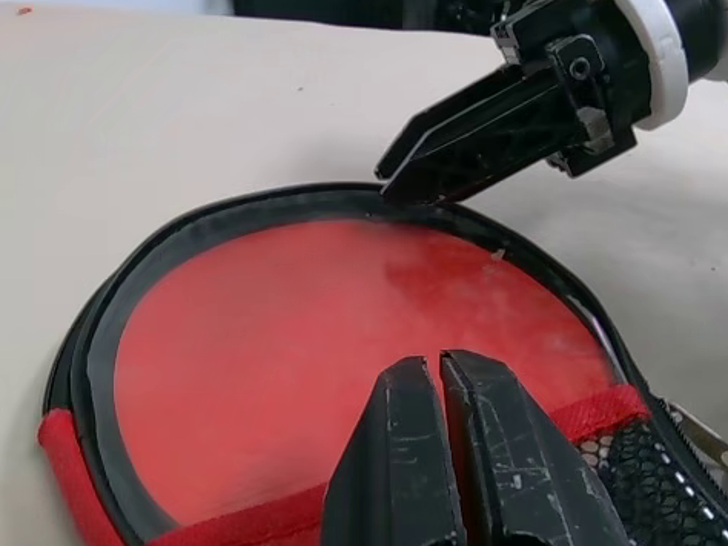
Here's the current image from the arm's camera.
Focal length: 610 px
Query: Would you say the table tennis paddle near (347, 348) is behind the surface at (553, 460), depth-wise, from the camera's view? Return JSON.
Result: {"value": true}
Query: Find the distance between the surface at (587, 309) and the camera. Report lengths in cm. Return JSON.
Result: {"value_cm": 19.7}
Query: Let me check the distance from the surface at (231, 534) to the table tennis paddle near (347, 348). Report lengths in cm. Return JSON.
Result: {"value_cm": 7.3}
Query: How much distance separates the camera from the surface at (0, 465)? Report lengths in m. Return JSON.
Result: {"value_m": 0.172}
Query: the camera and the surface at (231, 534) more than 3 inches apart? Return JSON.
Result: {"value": true}
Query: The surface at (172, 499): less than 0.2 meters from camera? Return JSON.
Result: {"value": true}
